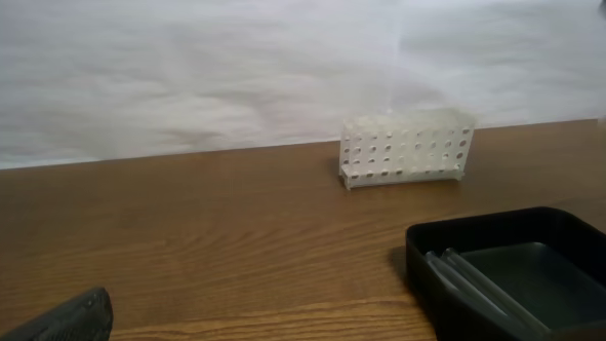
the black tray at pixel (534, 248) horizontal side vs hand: right
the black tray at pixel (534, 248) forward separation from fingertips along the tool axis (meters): 0.241
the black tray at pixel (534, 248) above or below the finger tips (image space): above
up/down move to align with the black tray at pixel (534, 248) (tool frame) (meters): down: 0.148
